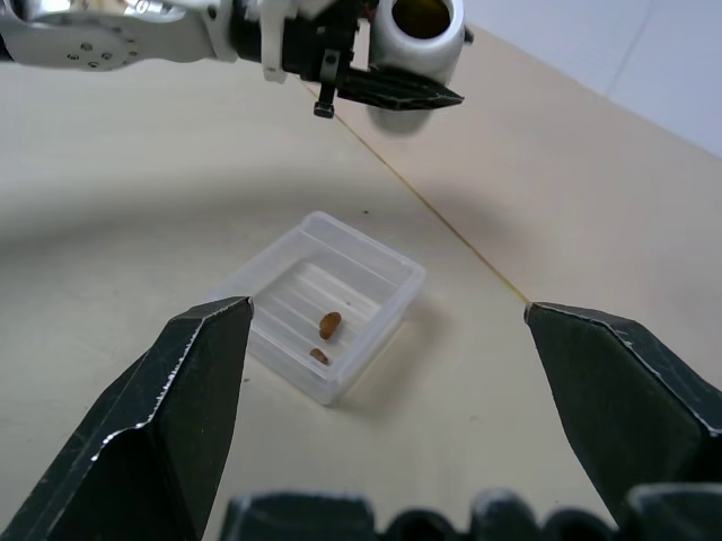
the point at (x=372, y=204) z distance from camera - 380 millimeters
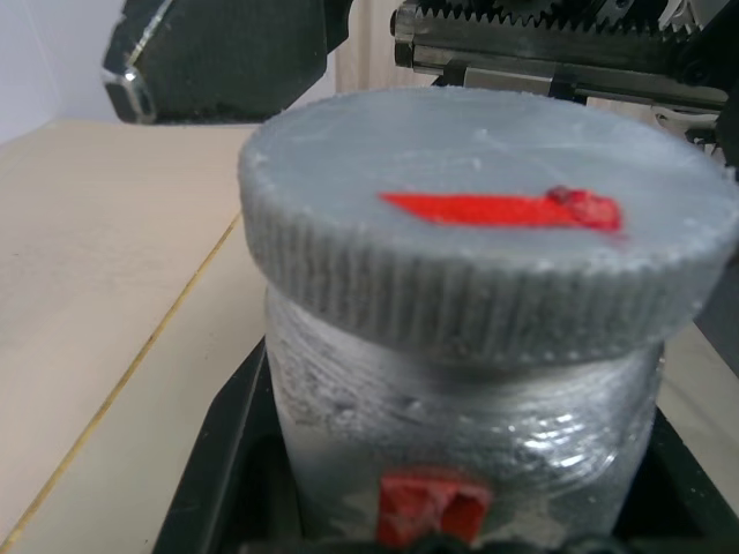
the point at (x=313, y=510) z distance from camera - 62 millimeters
